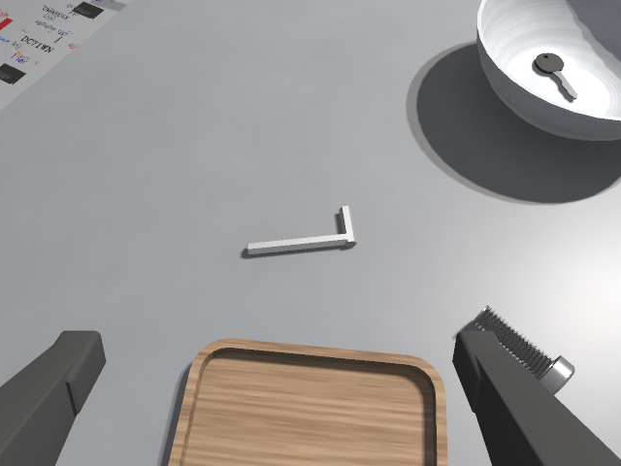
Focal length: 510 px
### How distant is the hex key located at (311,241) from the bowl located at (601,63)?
31 cm

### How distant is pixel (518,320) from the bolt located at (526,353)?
3 cm

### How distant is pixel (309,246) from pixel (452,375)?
13 cm

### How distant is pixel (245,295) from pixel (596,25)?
38 cm

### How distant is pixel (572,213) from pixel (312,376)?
22 cm

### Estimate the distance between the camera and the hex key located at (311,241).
36 cm

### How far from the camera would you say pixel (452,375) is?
31 cm

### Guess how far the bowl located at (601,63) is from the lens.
44 cm

